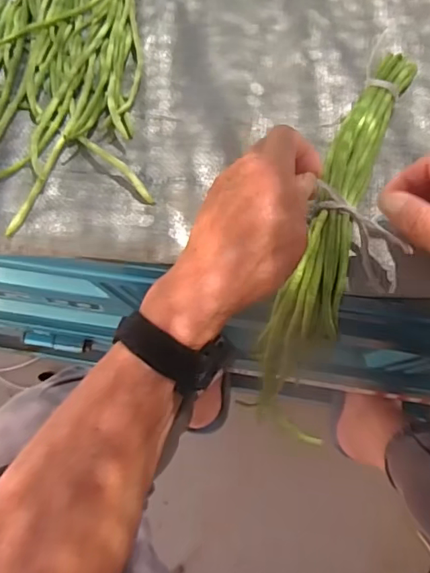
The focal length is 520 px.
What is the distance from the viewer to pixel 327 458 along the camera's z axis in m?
0.862

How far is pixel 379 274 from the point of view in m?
0.402

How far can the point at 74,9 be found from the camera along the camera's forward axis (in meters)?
0.509

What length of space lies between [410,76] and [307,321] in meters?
0.253

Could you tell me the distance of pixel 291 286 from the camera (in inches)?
15.56

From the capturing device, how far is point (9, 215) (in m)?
0.421

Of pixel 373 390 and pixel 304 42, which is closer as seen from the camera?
pixel 304 42

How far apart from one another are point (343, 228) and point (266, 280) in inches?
3.73

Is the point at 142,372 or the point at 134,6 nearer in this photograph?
the point at 142,372

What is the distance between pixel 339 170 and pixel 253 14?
234mm

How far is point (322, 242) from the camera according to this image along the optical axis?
393 mm

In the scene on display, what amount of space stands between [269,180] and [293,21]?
282mm

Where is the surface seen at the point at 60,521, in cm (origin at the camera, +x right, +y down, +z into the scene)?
(-8.1, 11.9, 29.7)

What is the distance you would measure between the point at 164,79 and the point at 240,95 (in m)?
0.080

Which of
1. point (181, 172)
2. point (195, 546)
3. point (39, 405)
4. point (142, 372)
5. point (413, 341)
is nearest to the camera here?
point (142, 372)

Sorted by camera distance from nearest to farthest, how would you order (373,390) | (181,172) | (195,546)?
(181,172), (373,390), (195,546)

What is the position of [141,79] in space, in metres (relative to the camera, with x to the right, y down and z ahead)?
(-0.072, -0.203, 0.477)

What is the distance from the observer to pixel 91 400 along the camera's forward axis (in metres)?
0.317

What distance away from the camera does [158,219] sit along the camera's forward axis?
0.421 meters

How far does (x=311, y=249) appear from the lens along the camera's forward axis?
1.297 feet

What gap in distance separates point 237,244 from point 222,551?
2.975 ft

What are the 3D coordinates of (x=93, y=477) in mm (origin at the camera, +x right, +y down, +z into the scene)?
(-66, 100, 304)

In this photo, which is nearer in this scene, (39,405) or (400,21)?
(39,405)
